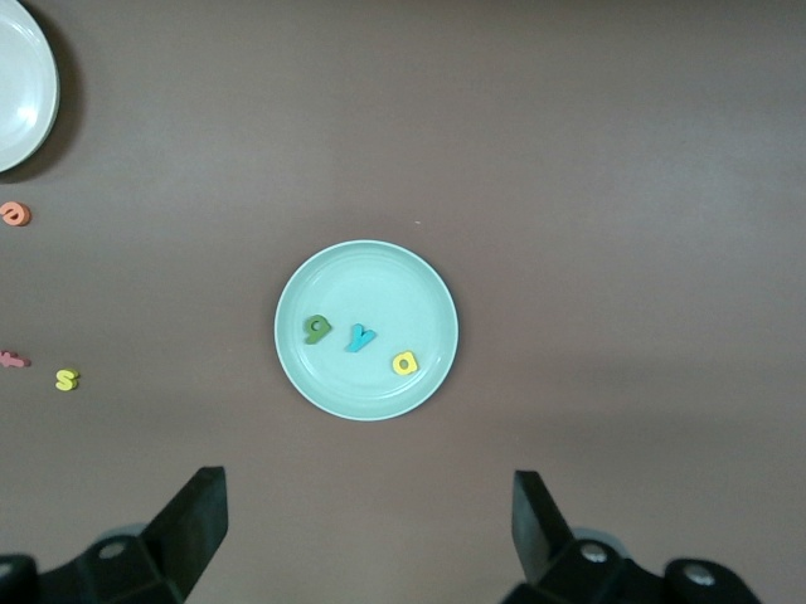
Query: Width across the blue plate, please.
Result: Just about 19.8 cm.
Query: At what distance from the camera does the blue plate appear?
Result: Estimated at 53.7 cm.
